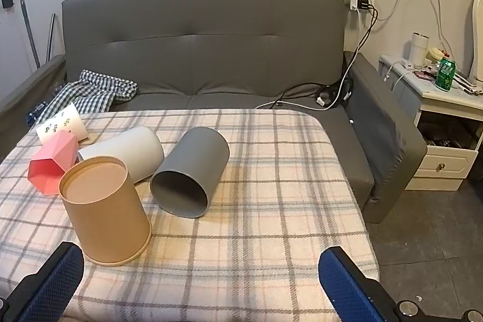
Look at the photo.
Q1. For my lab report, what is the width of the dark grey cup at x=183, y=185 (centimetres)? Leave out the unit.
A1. 6.6

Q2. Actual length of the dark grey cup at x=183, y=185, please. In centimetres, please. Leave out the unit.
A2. 11.7

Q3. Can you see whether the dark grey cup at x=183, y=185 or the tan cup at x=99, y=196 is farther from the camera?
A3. dark grey cup

